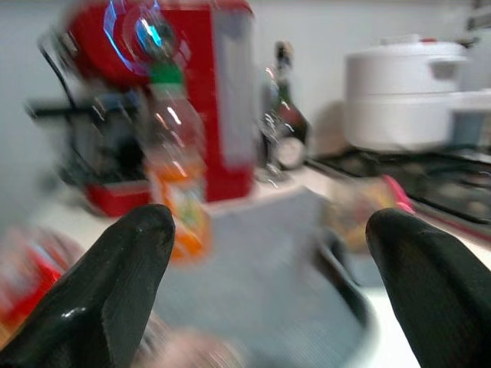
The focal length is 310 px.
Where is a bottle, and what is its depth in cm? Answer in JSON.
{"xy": [173, 126], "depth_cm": 27.8}
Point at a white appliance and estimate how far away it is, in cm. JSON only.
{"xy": [403, 97], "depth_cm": 49.9}
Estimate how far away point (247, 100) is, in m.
0.473
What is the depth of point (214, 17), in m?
0.395
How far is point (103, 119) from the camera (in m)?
0.415
